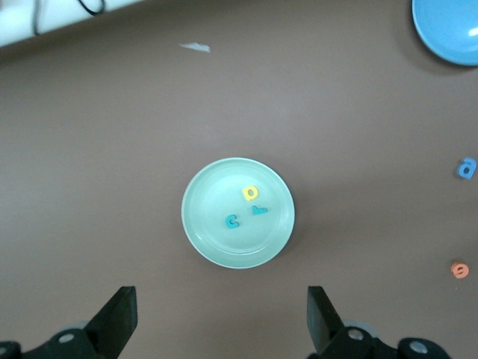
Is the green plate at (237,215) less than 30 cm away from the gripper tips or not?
no

